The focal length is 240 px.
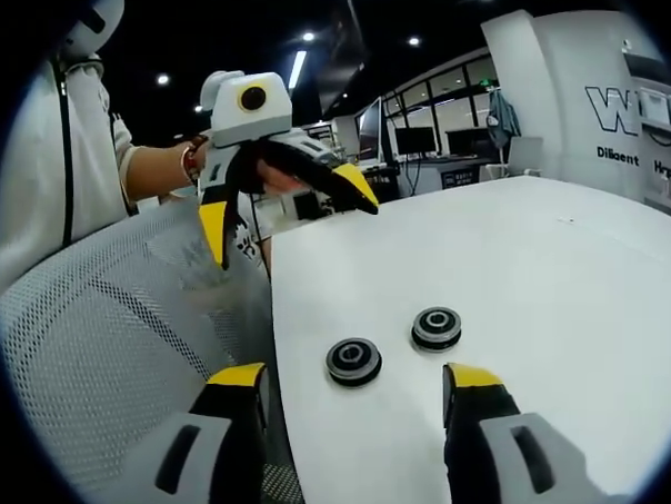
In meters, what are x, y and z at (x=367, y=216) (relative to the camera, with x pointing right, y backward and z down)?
(0.082, -0.606, -0.093)

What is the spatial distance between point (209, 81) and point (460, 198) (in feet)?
2.159

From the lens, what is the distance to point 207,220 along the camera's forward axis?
150 millimetres

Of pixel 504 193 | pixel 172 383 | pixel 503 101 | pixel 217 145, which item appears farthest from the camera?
pixel 503 101

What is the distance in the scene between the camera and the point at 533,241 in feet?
0.925

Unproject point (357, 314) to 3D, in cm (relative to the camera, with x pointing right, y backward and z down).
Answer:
(2.3, -24.6, 6.7)

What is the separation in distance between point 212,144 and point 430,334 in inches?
10.31

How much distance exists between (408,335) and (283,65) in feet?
13.104

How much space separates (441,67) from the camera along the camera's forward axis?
2715mm

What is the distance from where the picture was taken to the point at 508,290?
0.676ft

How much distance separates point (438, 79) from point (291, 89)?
2.601 m

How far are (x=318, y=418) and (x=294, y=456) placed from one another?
3.5 centimetres

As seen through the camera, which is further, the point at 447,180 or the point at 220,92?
the point at 447,180

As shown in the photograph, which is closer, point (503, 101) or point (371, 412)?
point (371, 412)

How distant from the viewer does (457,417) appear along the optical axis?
0.197ft

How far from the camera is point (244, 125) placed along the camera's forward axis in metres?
0.176

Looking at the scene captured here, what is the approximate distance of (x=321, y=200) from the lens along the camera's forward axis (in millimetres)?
4185

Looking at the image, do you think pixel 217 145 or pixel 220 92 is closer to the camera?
pixel 220 92

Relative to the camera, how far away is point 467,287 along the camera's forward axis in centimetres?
23.7

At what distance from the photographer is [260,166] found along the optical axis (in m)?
0.214

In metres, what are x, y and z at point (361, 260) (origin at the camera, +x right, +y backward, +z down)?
(0.041, -0.366, 0.014)

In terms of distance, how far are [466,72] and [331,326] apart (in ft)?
13.917

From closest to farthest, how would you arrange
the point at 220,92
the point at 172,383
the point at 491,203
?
the point at 172,383 → the point at 220,92 → the point at 491,203
